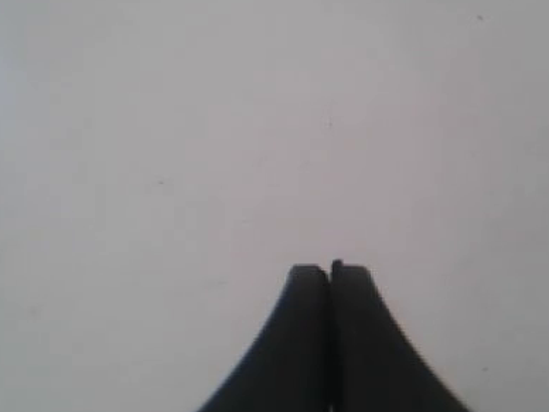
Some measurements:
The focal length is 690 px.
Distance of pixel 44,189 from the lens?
34.2 centimetres
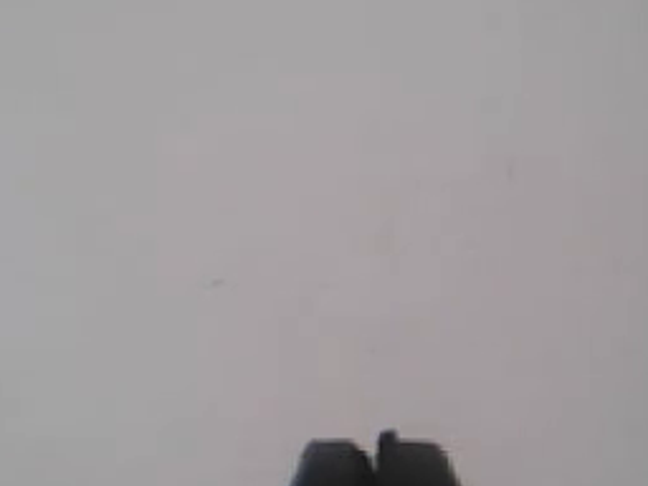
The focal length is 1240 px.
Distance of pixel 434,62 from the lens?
39.1 centimetres
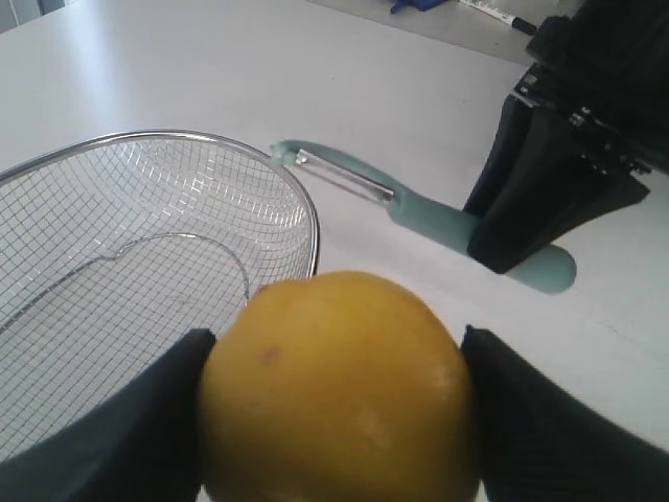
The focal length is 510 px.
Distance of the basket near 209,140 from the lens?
35.3 centimetres
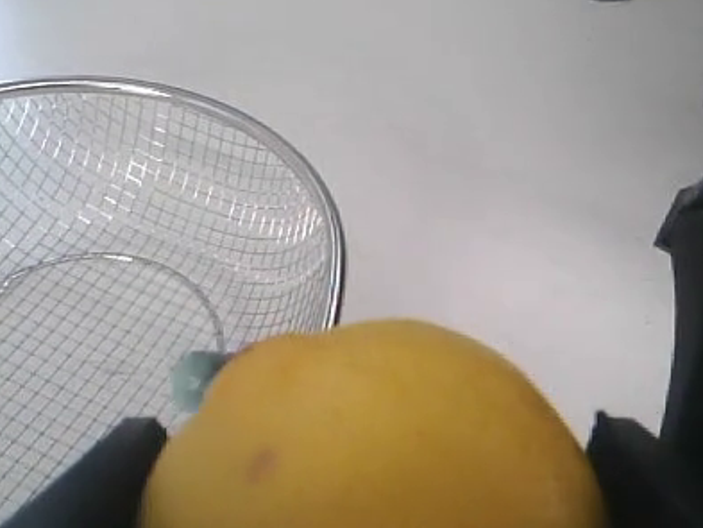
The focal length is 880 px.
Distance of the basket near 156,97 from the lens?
35.2 centimetres
